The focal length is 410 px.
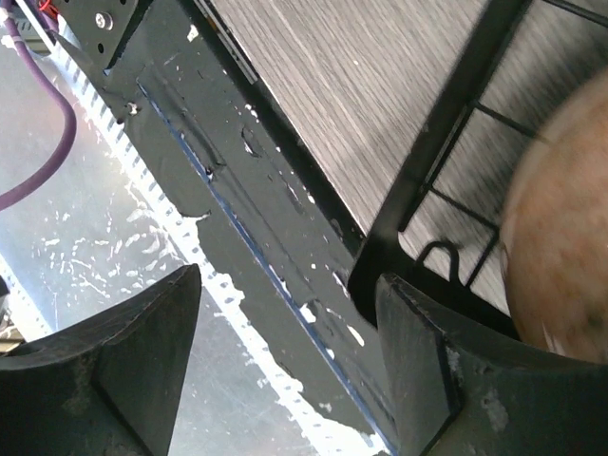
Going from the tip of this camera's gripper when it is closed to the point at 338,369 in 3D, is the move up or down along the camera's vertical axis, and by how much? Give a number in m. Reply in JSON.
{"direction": "down", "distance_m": 0.073}

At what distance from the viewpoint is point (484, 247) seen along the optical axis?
0.606 ft

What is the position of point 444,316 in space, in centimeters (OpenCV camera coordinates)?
(3.3, 2.1, 9.8)

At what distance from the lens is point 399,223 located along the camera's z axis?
203mm

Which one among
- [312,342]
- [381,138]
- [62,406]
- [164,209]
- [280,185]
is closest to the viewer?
[62,406]

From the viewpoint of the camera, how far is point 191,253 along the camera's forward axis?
0.978ft

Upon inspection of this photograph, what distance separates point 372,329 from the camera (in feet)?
0.772

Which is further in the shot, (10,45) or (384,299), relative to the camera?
(10,45)

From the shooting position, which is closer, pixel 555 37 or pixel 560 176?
pixel 560 176

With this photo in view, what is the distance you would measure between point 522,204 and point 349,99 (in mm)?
104

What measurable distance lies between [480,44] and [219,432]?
365mm

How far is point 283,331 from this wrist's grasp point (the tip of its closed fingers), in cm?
13.6

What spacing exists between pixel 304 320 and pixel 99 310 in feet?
0.867

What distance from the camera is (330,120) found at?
8.00 inches

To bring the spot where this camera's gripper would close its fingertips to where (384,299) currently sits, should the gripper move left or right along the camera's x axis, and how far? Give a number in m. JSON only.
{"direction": "right", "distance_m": 0.033}

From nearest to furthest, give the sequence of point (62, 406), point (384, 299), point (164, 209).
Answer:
point (62, 406), point (384, 299), point (164, 209)

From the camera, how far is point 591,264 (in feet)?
0.298

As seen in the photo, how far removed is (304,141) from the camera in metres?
0.215

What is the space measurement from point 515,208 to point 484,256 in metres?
0.073

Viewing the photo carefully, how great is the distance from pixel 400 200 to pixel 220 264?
0.142 m

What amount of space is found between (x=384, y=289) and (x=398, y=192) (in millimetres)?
71

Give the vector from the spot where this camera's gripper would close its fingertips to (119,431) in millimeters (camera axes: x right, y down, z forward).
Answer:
(-31, 24, -67)

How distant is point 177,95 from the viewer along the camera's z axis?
0.821 ft

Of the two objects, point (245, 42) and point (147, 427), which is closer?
point (147, 427)

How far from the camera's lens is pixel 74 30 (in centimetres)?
27.0

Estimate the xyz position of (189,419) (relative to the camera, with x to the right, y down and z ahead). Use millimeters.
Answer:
(-112, 187, 395)

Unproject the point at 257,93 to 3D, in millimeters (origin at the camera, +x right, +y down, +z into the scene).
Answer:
(-25, -73, 222)
